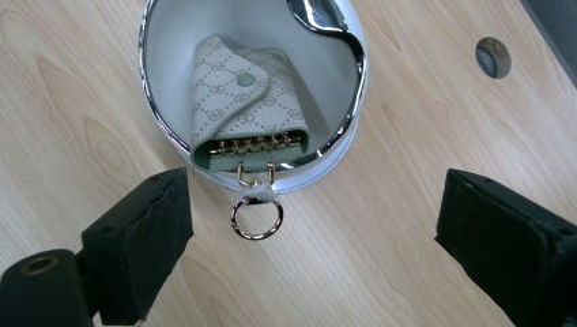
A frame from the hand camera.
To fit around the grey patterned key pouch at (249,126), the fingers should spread 6 centimetres.
